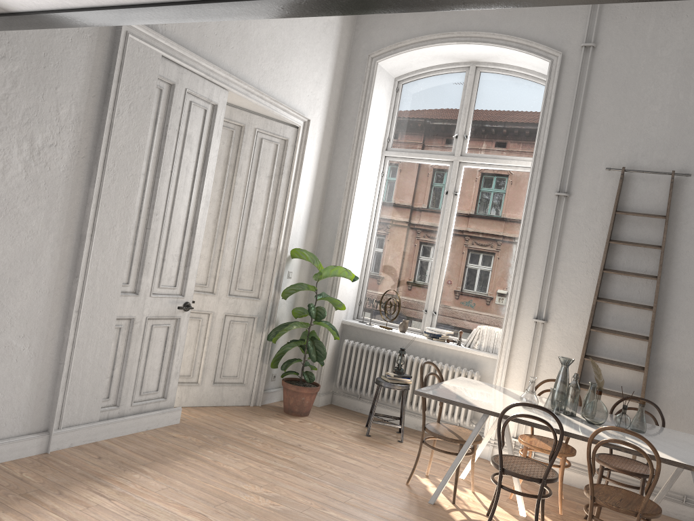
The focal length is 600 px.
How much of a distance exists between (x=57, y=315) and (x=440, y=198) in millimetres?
4041

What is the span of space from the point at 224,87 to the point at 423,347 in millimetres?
3207

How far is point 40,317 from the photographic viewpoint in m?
3.80

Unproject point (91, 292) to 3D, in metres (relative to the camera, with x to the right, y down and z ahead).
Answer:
(-1.75, 0.18, 4.11)

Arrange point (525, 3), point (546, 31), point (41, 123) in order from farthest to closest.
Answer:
point (546, 31) > point (41, 123) > point (525, 3)

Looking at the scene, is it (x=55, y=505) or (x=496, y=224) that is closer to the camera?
(x=55, y=505)

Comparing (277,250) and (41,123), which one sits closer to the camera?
(41,123)

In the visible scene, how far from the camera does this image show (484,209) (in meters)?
6.29

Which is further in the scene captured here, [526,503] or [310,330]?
[310,330]

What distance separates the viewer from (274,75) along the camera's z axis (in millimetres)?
5499

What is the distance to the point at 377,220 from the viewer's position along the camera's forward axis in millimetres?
6838

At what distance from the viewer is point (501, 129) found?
6.27 meters

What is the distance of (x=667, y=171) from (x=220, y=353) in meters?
4.29

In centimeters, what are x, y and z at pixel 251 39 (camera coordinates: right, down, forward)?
(-82, -194, 515)

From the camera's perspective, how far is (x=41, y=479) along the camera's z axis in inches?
140

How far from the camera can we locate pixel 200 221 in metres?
4.97

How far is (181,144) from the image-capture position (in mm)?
4676

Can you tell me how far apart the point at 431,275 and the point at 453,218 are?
2.17 ft

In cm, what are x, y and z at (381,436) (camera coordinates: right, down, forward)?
(33, 163, 572)

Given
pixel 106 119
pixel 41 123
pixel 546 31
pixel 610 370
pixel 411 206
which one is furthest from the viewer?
pixel 411 206

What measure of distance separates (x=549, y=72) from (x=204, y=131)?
10.5ft

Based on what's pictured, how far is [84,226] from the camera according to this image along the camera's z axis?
13.0 feet

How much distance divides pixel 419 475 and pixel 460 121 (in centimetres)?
368
